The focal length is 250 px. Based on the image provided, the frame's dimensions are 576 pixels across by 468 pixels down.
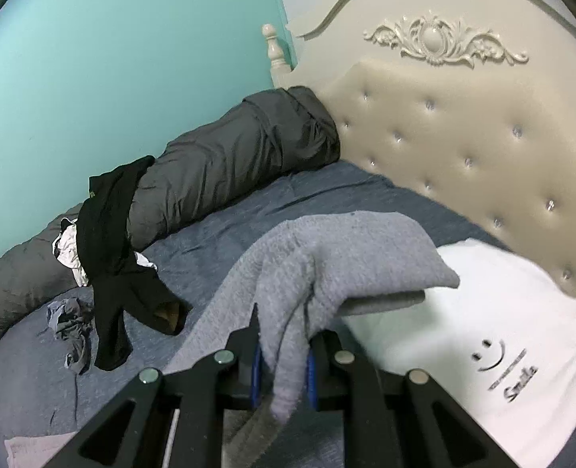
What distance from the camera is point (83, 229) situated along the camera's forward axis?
22.64 inches

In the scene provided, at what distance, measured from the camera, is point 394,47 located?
0.377m

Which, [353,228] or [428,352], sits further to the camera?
[428,352]

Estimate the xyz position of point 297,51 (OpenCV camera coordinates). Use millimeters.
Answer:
(39, -665, 711)

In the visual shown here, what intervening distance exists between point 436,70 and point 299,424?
0.635 meters

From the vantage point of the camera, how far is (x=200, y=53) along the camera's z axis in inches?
27.58

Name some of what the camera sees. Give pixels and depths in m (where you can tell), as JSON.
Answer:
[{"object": "white pillow", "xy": [515, 332]}, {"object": "tufted headboard", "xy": [463, 141], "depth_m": 0.355}, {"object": "dark rolled duvet", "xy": [235, 161], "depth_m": 0.682}]

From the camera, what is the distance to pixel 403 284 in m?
0.094

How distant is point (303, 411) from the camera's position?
0.270 m

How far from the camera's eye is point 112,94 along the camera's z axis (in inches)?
24.46

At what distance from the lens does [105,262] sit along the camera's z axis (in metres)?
0.574

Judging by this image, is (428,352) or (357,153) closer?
(428,352)

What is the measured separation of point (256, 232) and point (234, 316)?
0.502 meters

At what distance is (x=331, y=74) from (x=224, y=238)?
56.9 cm

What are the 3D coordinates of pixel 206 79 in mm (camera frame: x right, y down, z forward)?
(-310, -600, 771)

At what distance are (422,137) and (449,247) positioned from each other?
29.5cm

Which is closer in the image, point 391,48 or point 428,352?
point 428,352

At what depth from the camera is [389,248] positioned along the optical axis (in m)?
0.105
